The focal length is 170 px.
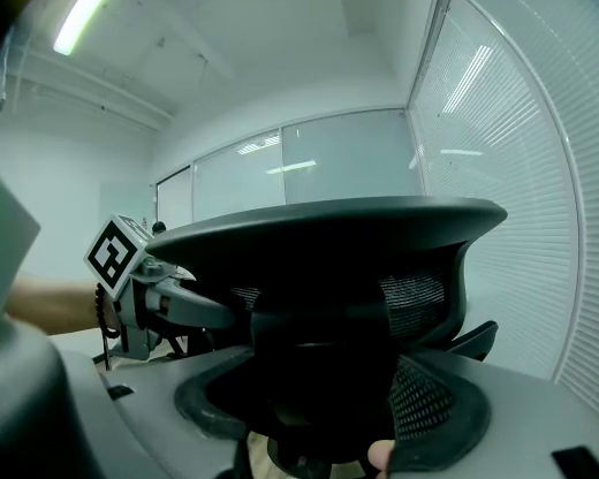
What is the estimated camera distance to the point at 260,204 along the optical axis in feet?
5.844

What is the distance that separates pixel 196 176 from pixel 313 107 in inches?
65.31

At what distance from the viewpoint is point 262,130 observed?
181.0 centimetres

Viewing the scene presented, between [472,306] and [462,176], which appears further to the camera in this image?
[462,176]

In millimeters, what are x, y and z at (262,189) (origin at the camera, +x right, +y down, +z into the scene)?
(-390, -517, 1785)

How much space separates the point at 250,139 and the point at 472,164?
80.47 inches

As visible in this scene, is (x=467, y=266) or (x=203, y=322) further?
(x=467, y=266)

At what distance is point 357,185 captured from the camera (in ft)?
4.867

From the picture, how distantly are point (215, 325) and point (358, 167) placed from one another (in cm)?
164.3

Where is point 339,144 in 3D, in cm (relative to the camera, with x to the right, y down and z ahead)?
(35.9, -92.2, 155.3)

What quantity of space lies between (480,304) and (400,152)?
1398mm

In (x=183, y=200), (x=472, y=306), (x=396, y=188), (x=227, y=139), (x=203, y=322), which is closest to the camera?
(x=203, y=322)

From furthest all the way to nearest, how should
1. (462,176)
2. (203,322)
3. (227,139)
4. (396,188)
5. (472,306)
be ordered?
(227,139), (396,188), (462,176), (472,306), (203,322)

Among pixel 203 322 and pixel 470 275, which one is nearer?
pixel 203 322

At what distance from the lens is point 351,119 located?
59.96 inches

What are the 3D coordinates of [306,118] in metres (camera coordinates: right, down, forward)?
(0.047, -1.279, 1.659)

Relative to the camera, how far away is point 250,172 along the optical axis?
6.043ft

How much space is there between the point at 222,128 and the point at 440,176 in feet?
8.018

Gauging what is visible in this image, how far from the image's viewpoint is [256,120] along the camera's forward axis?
73.37 inches

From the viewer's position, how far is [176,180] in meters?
2.311

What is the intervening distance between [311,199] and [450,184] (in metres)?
1.135

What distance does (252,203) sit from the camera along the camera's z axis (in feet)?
5.953

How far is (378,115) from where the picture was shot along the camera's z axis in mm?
1440
